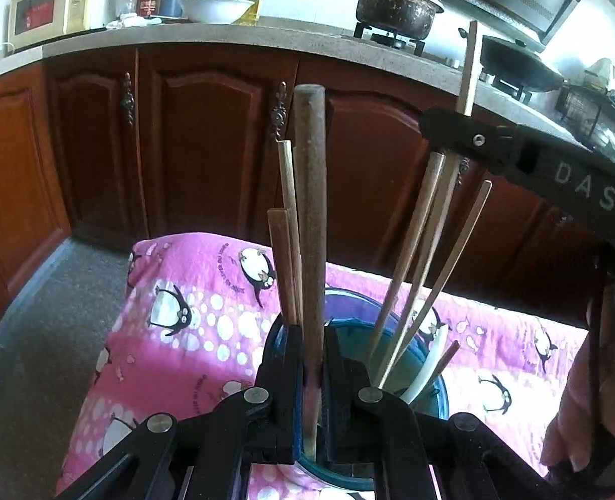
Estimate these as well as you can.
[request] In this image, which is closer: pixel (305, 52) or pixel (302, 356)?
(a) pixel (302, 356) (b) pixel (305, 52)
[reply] a
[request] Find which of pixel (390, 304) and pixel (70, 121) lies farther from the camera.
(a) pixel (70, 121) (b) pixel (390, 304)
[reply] a
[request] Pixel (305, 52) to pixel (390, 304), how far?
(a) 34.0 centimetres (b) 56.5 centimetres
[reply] b
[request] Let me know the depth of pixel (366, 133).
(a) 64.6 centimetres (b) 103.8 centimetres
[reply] a
